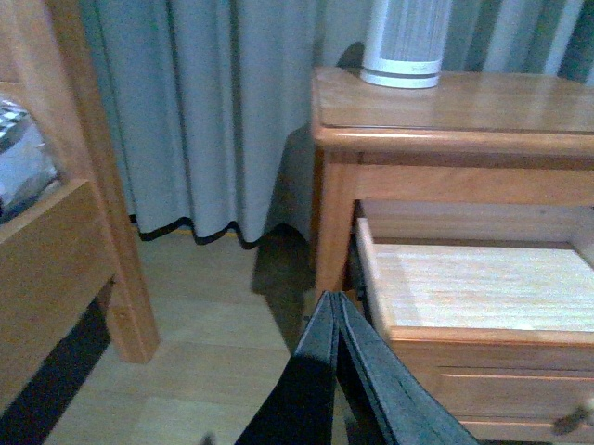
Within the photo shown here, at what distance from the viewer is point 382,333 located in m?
0.29

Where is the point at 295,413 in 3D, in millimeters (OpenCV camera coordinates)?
(0, 31, 61)

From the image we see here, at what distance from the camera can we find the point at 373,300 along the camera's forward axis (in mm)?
343

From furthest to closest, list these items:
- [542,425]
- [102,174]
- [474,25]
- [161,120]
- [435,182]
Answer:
[161,120] > [474,25] > [102,174] > [435,182] > [542,425]

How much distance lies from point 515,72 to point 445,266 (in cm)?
53.0

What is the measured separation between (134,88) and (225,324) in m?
0.54

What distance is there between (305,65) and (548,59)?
470mm

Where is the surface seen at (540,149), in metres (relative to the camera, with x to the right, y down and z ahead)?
(0.256, -0.082, 0.385)

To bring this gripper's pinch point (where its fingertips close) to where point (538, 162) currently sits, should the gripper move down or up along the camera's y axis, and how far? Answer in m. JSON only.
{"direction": "up", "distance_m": 0.092}

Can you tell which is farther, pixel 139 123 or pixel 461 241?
pixel 139 123

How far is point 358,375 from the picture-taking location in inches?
2.82

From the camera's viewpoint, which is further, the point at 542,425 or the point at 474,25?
the point at 474,25

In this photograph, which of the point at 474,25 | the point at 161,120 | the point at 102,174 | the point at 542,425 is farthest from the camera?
the point at 161,120

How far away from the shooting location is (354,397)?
0.08 metres

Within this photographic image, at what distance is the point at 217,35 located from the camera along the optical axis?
2.550 ft

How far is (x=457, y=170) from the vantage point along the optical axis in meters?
0.41

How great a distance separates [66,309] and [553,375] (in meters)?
0.52

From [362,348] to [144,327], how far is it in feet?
2.21

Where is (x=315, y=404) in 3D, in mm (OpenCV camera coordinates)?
(3, 30, 63)

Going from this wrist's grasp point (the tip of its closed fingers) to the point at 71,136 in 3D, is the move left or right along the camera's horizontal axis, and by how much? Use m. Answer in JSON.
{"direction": "left", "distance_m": 0.293}

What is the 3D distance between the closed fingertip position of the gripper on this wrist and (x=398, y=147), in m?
0.32

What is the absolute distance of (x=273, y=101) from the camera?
836 millimetres

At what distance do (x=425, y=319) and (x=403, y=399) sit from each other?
33.8 cm

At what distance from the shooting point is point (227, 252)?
103.1 cm

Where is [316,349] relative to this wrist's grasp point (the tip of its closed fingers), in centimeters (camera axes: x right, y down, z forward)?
(-0.5, 0.4, -2.6)

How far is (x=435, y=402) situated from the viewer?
6.4 cm
